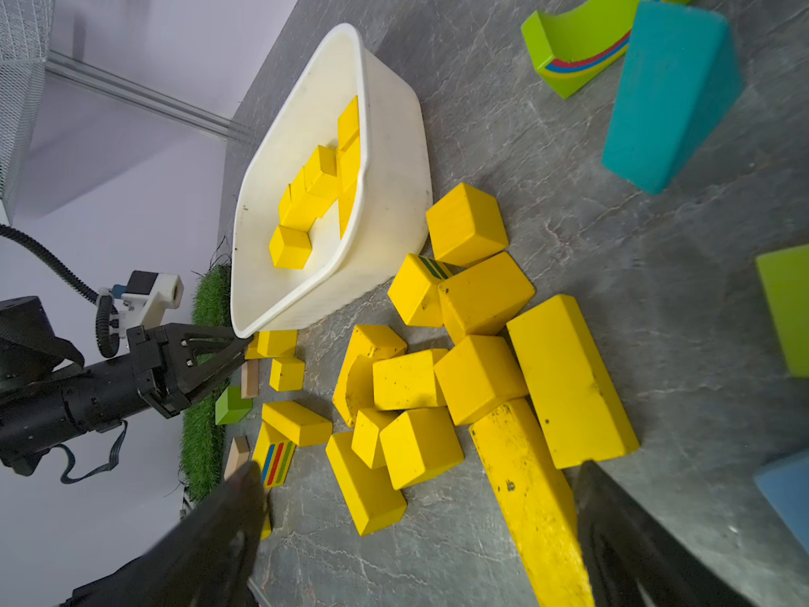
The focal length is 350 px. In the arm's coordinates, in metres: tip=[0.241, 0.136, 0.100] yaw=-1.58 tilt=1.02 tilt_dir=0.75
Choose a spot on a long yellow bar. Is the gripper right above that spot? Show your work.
Long yellow bar: pixel (525, 484)
Going straight down, the gripper lands at: (557, 444)
Offset right in the picture ≈ -0.016 m
Offset up in the picture ≈ -0.018 m
Picture right, in the arm's axes = (cos(yaw), sin(yaw)) = (cos(-1.58), sin(-1.58)) = (-0.009, -1.000)
Picture up, in the arm's axes = (-sin(yaw), cos(yaw)) = (1.000, -0.009)
Move = offset right × picture right + offset up × picture up = -0.016 × (-0.009, -1.000) + (-0.018) × (1.000, -0.009) = (-0.018, 0.016) m
Target = tip + move = (0.241, 0.136) + (-0.018, 0.016) = (0.223, 0.152) m
Length of the move = √((-0.018)² + 0.016²) = 0.024 m
Lined up (within 0.02 m)? 0.024 ≥ 0.02, so no
